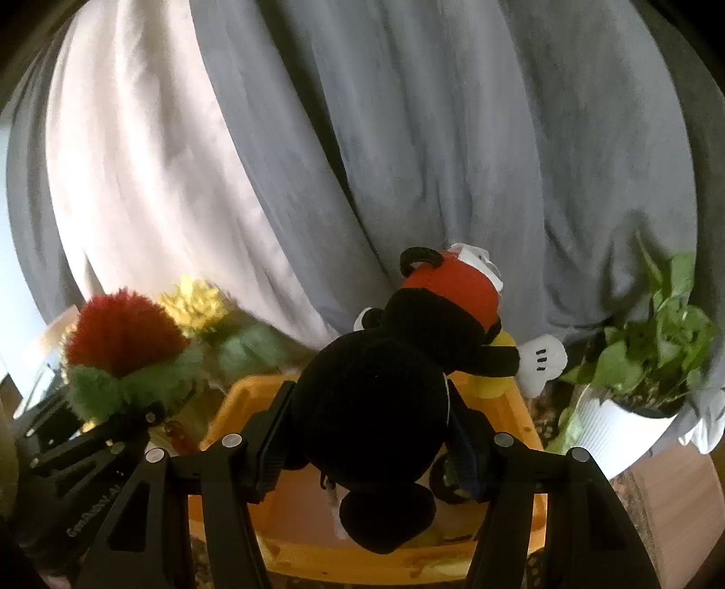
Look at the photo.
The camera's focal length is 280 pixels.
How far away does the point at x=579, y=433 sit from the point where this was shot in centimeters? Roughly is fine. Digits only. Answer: 18
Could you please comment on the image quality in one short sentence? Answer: The image is somewhat soft and grainy, with dark corners.
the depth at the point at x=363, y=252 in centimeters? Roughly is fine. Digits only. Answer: 27
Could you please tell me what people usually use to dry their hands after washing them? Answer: A towel
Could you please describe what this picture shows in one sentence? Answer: A black robotic gripper holds a Mickey Mouse-style plush toy upside down above an orange bin, with colourful flowers on the left, a potted plant on the right and curtains behind.
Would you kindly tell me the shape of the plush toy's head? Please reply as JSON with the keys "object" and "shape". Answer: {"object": "plush toy's head", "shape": "round"}
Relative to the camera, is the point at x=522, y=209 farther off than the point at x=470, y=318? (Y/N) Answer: Y
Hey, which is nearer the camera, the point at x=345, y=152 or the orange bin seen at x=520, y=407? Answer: orange bin seen at x=520, y=407
